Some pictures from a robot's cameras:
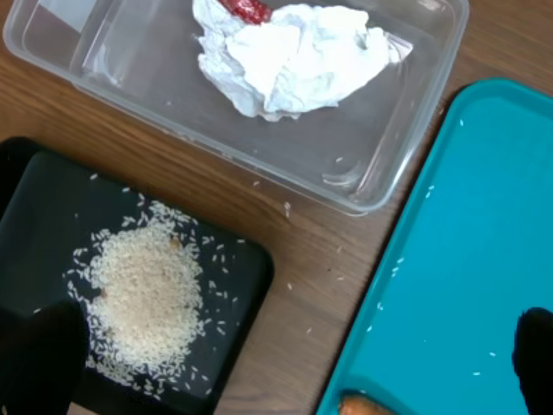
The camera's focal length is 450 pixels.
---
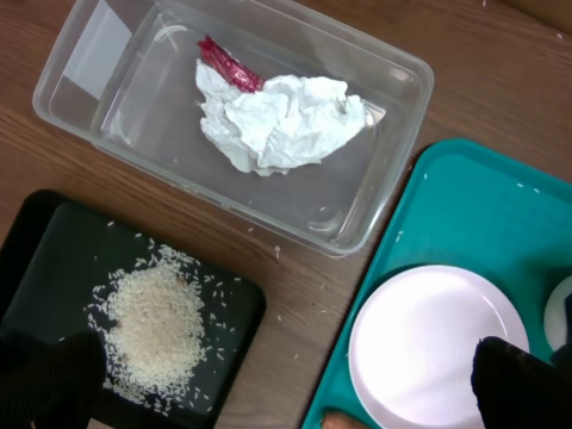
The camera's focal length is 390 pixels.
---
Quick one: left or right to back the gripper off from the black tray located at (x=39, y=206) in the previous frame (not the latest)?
right
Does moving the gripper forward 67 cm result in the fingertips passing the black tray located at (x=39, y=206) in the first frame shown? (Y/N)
Y.
